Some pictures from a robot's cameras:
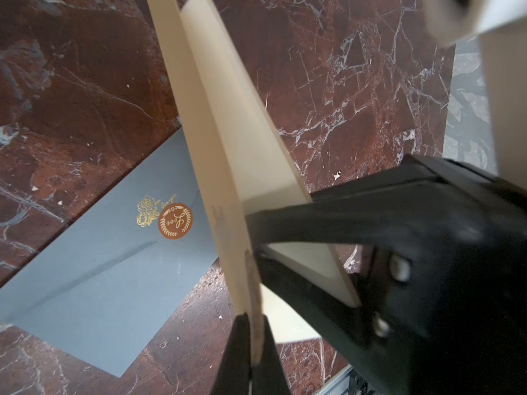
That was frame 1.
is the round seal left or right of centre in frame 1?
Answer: Left.
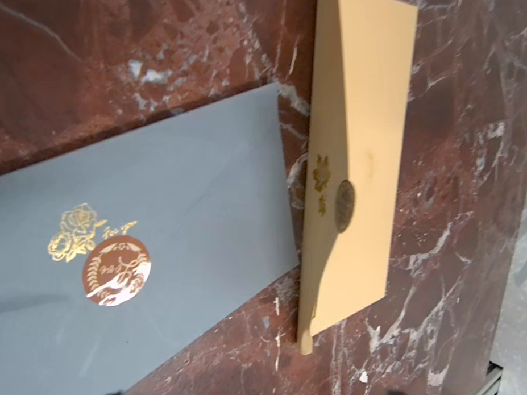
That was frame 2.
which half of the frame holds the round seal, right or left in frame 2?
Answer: Left.
